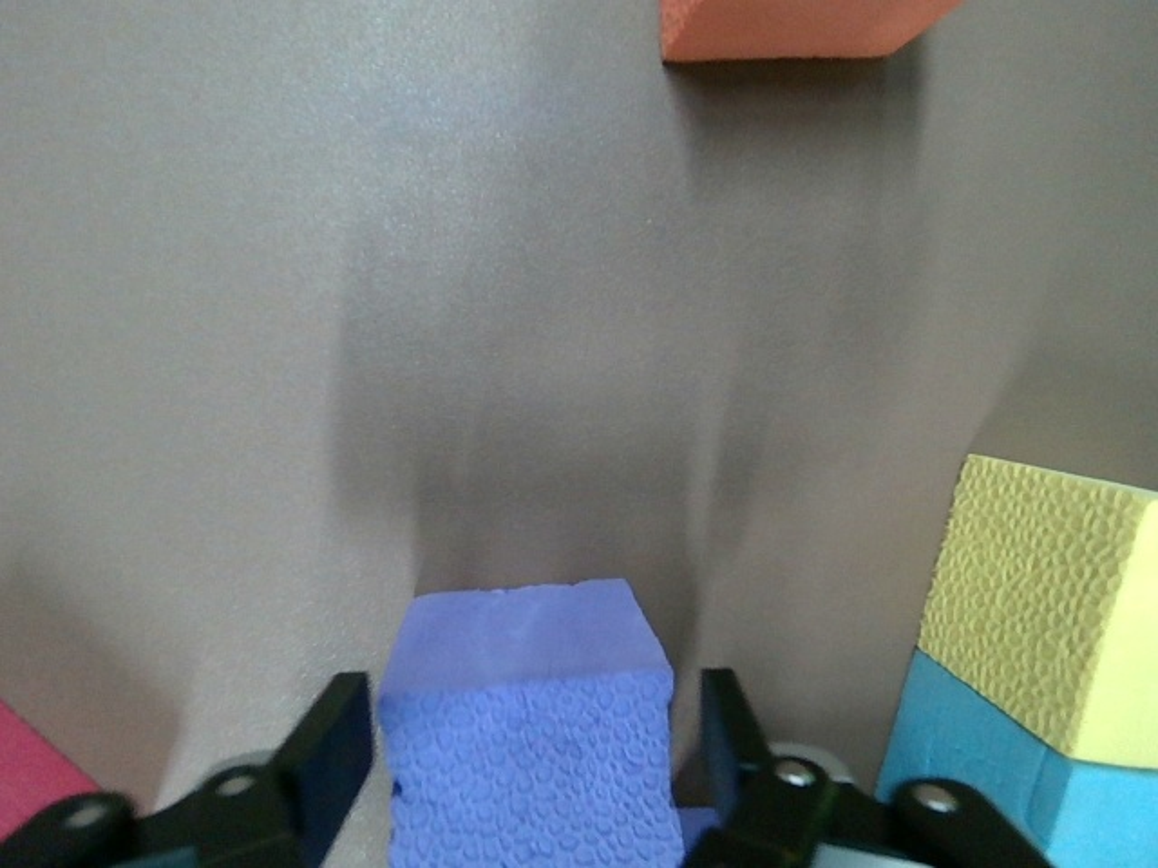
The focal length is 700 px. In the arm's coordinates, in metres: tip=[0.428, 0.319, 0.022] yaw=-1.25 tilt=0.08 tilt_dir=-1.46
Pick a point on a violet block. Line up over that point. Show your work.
Violet block: at (525, 744)
Spot straight below the gripper: (537, 691)
Error right in the image ≈ -0.003 m
Error up in the image ≈ 0.005 m, ignoring height (the point only appears below the landing spot because of the viewpoint)
Image right, in the arm's axes = (cos(yaw), sin(yaw)) = (cos(-1.25), sin(-1.25)) = (0.315, -0.949)
Image up, in the arm's axes = (-sin(yaw), cos(yaw)) = (0.949, 0.315)
Move = error right × image right + error up × image up = -0.003 × (0.315, -0.949) + 0.005 × (0.949, 0.315) = (0.004, 0.004) m
Target = tip + move = (0.428, 0.319) + (0.004, 0.004) = (0.432, 0.323) m
Distance to move = √(0.004² + 0.004²) = 0.006 m
Lined up before the move (within 0.02 m)? 0.006 < 0.02, so yes
